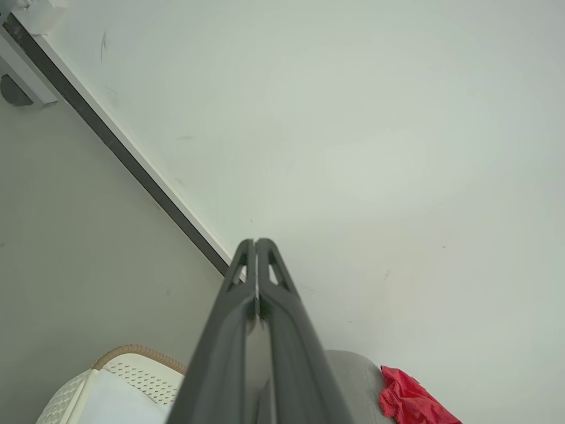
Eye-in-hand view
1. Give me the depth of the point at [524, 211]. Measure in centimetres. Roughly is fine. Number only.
74
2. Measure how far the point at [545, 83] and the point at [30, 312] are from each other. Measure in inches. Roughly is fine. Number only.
40
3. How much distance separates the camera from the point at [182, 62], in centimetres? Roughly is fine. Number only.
62
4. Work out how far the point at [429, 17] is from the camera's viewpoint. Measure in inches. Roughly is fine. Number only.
22
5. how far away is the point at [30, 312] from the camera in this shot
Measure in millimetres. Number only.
399
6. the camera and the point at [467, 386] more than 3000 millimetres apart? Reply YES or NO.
NO
